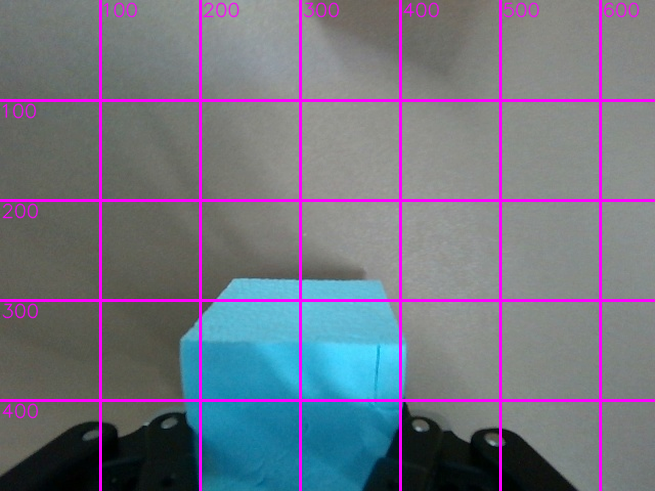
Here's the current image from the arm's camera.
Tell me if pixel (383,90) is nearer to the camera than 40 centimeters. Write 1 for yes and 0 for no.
1

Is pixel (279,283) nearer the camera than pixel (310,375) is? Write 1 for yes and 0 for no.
0

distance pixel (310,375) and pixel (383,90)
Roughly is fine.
11 centimeters

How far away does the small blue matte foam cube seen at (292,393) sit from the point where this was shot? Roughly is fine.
11 centimeters

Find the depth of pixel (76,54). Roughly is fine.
14 centimeters

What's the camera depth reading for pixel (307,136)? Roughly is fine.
15 centimeters

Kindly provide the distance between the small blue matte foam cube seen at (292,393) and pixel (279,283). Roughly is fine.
5 centimeters

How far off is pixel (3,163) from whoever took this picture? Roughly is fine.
15 centimeters

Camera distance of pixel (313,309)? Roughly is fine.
13 centimeters

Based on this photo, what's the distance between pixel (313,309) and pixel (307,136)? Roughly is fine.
7 centimeters

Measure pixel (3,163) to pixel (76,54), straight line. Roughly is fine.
5 centimeters

